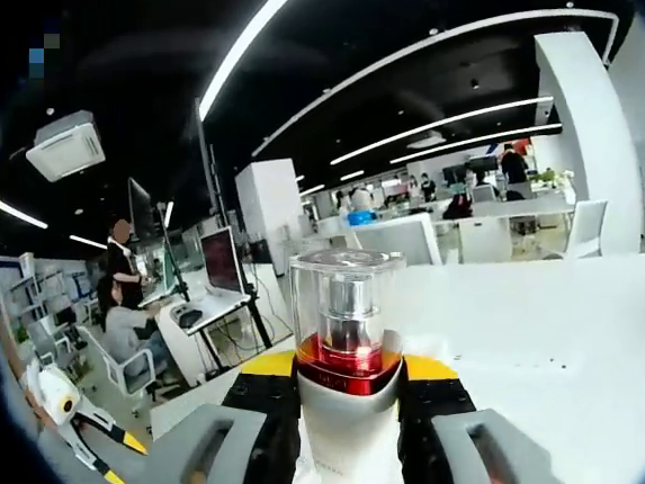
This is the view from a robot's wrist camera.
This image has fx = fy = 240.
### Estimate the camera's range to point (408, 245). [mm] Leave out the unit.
1128

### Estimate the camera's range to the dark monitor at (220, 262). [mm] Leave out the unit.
829

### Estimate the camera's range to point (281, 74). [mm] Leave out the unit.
2302

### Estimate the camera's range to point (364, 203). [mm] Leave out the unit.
4515

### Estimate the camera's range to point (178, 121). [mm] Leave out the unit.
2372

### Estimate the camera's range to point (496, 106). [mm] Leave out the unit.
3108

